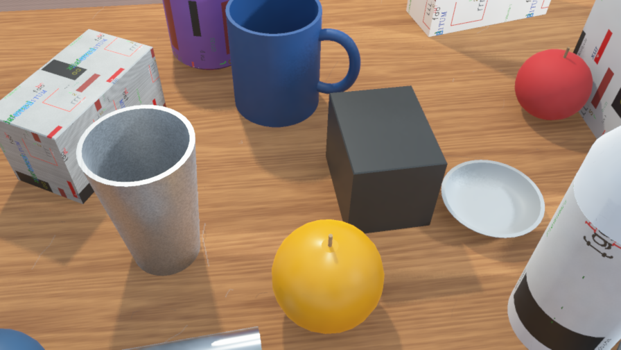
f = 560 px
**Question:** Does the camera see the surface at 545,271 at a greater distance than the mug located at 281,60? Answer yes or no.
**Answer:** No.

**Question:** Is the box located at 71,106 farther from the camera than the surface at 545,48, or is it the other way around?
**Answer:** That would be the surface at 545,48.

**Question:** How far away does the bowl located at 493,198 sit from the point where this was shot in inches? Roughly is fine.
**Answer:** Approximately 18 in.

**Question:** How long would a straight line from the bowl located at 493,198 to the surface at 174,222 be in inches? Roughly is fine.
**Answer:** Just about 10 in.

**Question:** Give me the range from the camera to the surface at 606,310. Answer in inches. Roughly is fine.
**Answer:** That's 12 in.

**Question:** what depth is the surface at 260,287 at
Answer in inches. Roughly is fine.
**Answer:** Its depth is about 16 in.

**Question:** Distance, the box located at 71,106 to the surface at 545,48 in inches? Roughly is fine.
**Answer:** 19 in or so.

